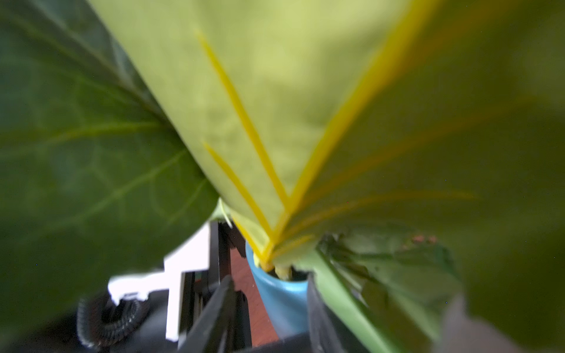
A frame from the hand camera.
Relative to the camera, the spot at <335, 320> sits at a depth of 2.7 inches.
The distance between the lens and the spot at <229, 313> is 3.3 inches.
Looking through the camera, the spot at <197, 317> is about 6.2 inches away.
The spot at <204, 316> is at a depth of 2.8 inches.
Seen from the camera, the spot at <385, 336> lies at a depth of 2.5 inches.
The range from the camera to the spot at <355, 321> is 2.7 inches.
